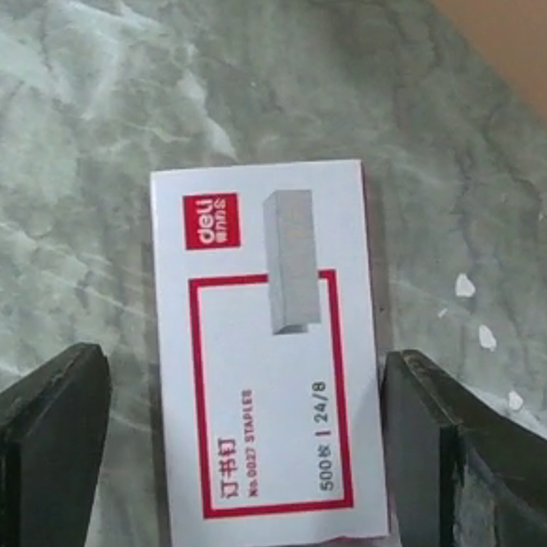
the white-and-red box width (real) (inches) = 1.5
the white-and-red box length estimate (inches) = 2.7
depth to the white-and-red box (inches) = 5.9
